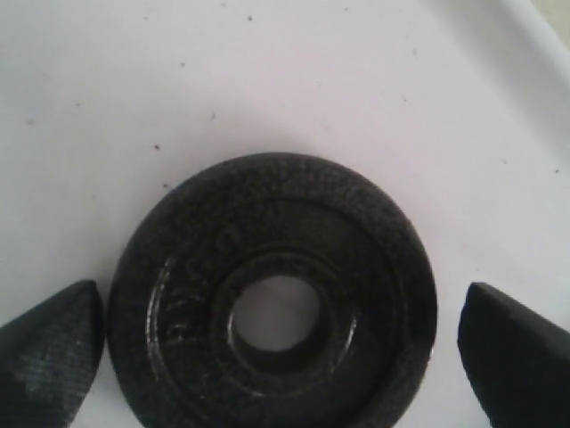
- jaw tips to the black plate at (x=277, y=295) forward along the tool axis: 15 mm
